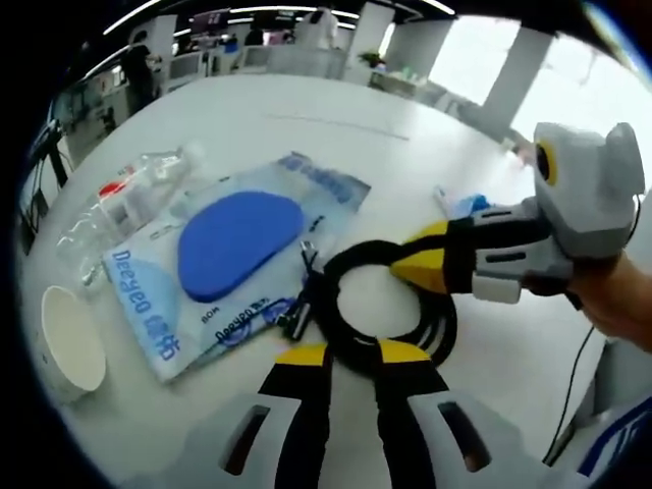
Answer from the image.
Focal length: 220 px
- Say the depth of the spot at pixel x=335, y=218.
- 177 mm
- How far apart, point to point, are the spot at pixel x=438, y=414 and the spot at pixel x=477, y=322?
- 147 mm
- How far apart are the spot at pixel x=378, y=214 and the spot at pixel x=225, y=381 in real space, point to point?
- 193 mm
- Need depth of the spot at pixel x=225, y=381 from the camera.
- 95 mm
- Where along the depth axis is the spot at pixel x=378, y=214, counting from the camera?
- 213 mm
- Distance of the spot at pixel x=250, y=157 from the lens?
- 224 mm
- What's the spatial distance between the spot at pixel x=335, y=218 and the spot at pixel x=250, y=157?
- 145 mm
- Tell me the distance between the camera and the spot at pixel x=276, y=170.
- 194 mm
